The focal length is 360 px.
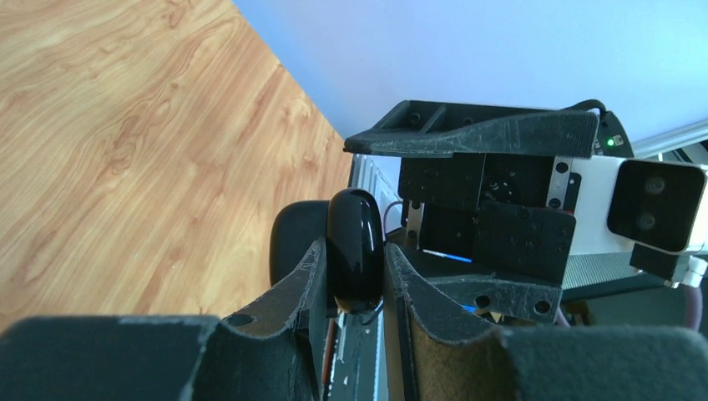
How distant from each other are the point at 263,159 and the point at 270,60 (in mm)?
230

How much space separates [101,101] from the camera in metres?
0.38

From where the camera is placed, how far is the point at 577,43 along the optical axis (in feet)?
2.23

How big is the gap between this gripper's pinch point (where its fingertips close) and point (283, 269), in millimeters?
38

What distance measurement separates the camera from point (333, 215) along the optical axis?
14.4 cm

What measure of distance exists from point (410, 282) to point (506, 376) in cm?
6.3

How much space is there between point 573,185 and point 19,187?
412mm

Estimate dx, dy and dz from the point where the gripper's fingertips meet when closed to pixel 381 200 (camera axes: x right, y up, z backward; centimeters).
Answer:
(5.5, 2.7, -76.2)

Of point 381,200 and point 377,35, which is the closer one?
point 377,35

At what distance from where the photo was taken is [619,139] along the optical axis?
23.9cm

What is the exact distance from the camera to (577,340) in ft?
0.11

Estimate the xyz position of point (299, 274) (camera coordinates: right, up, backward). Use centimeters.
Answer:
(-1.7, -2.0, -10.3)

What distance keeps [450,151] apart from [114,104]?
39.4 cm

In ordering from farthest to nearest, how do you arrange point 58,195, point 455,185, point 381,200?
point 381,200 → point 58,195 → point 455,185

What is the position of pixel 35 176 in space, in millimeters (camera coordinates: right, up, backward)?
(-281, 24, -309)

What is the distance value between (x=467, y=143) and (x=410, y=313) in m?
0.11

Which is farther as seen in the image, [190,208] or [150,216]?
[190,208]

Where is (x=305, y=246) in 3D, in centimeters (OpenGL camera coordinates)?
(-2.5, -1.9, -16.2)

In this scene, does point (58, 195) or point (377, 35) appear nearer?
point (58, 195)

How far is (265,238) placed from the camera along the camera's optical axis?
1.711 ft

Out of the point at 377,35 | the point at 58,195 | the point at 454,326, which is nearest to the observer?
the point at 454,326

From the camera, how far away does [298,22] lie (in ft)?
2.25

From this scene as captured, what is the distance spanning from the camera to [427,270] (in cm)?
19.0

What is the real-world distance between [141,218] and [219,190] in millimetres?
116

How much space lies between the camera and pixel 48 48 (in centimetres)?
35.1

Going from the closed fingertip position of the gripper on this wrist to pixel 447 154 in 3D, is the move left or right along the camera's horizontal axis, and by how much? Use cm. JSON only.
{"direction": "right", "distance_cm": 4.1}

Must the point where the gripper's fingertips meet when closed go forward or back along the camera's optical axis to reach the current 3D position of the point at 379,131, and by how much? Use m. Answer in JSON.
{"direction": "forward", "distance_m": 0.021}
